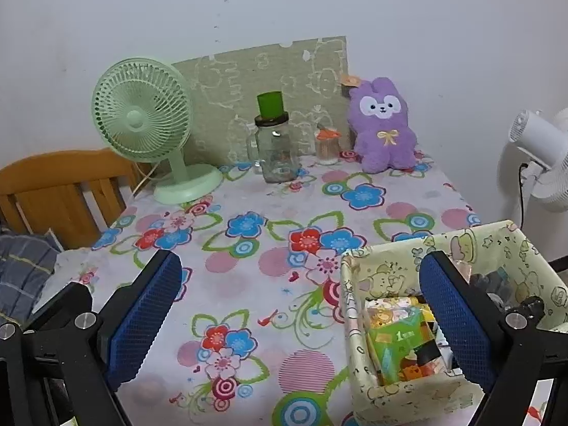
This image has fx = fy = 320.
Operator: Is the purple plush too wide for a parallel gripper with a 0.2 metres stroke?
Options: Yes | No
Robot: No
Operator: Toward the fabric basket at pixel column 451, row 393 in the image: is the purple plush moved up or down?
Options: up | down
Robot: down
Operator: In camera depth, does carrying the purple plush to the fabric basket at pixel column 451, row 393 take it farther from the lens or closer to the lens?
Options: farther | closer
Robot: closer
